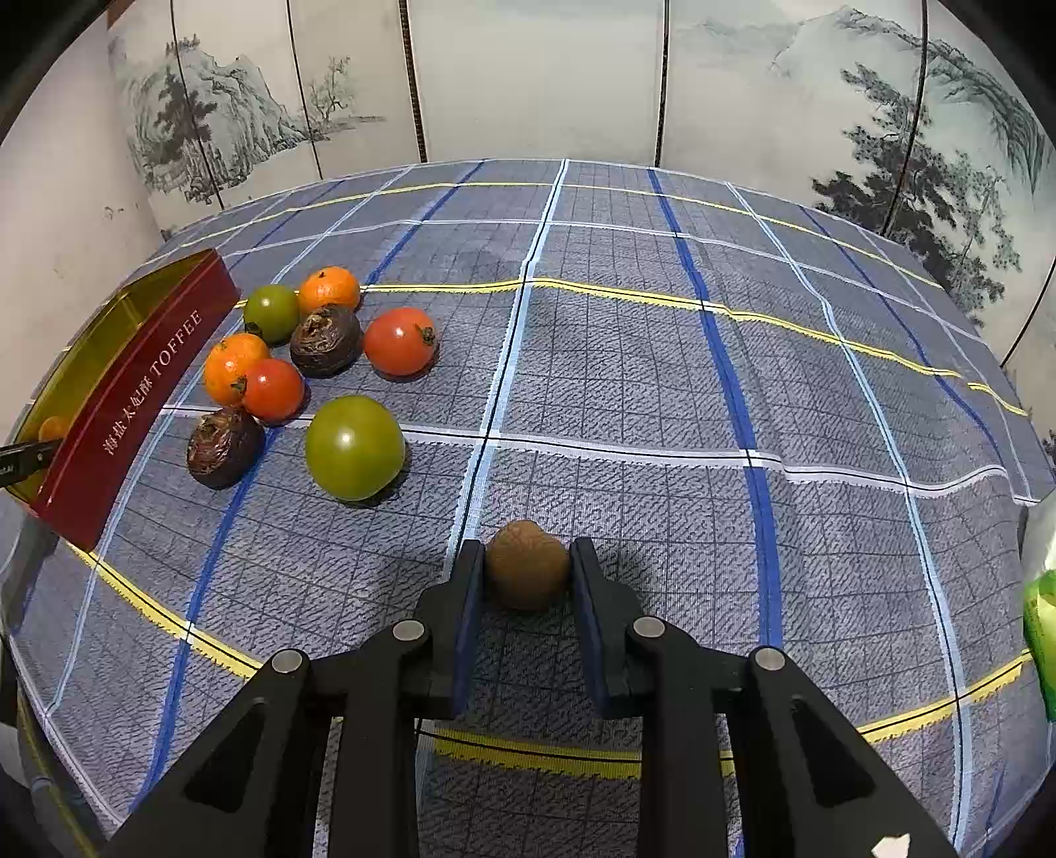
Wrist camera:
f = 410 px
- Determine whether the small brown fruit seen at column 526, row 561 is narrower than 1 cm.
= no
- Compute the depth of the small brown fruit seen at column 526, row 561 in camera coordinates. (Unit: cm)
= 10.7
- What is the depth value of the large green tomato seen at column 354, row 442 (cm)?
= 12.1
